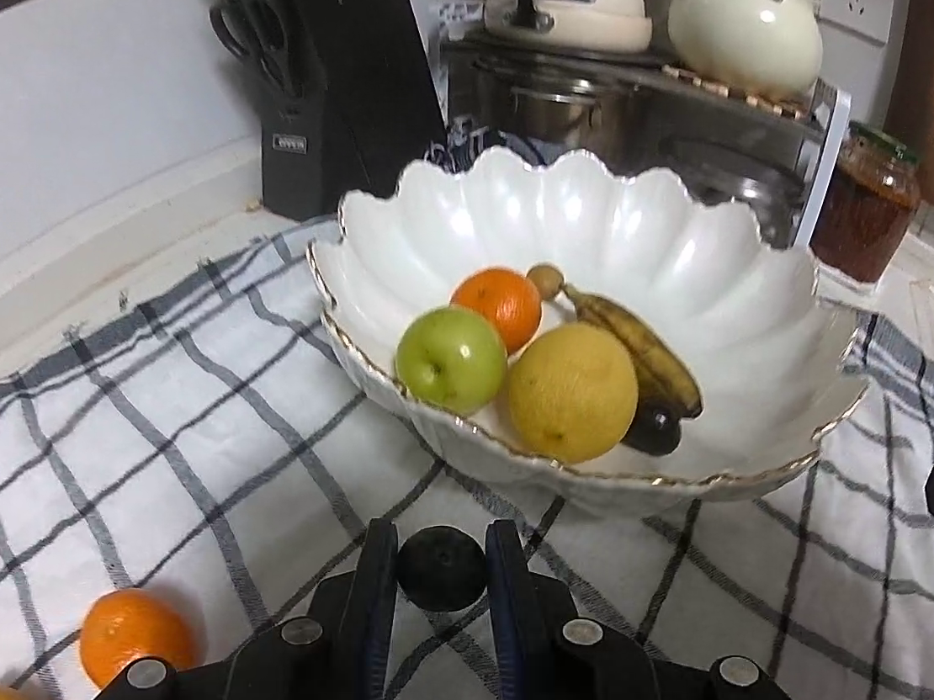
If paint floods the photo upward from the bottom, does the green apple stay clear of it longer than the small dark round fruit at pixel (x=439, y=562)?
(a) yes
(b) no
Answer:
a
A curtain drawn across the picture starting from the right side would cover which first, the banana or the green apple?
(a) the green apple
(b) the banana
Answer:
b
If the banana started tipping sideways toward the green apple, which side of the banana, right or left as the camera sees it, would need a brace?
(a) right
(b) left
Answer:
b
